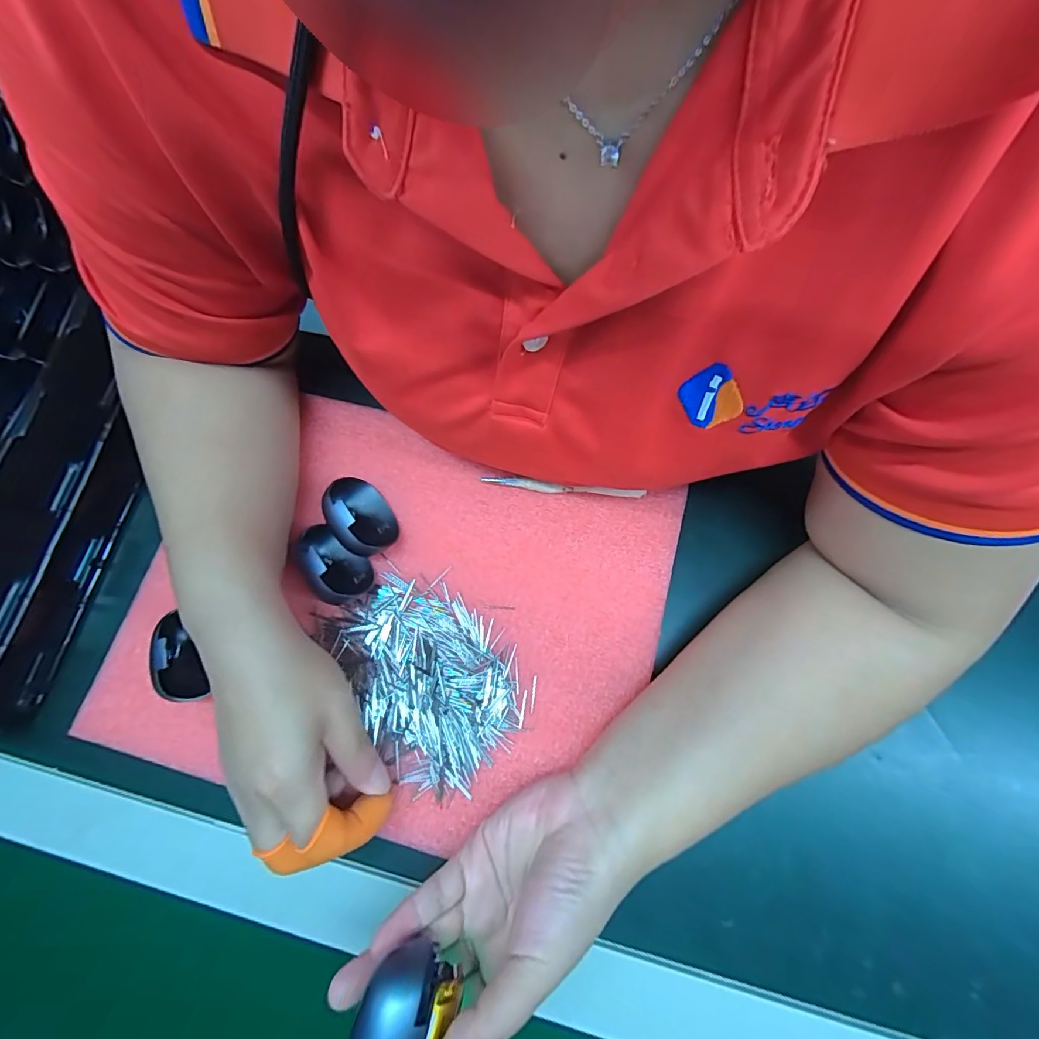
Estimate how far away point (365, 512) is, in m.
0.299
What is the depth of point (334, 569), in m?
0.289
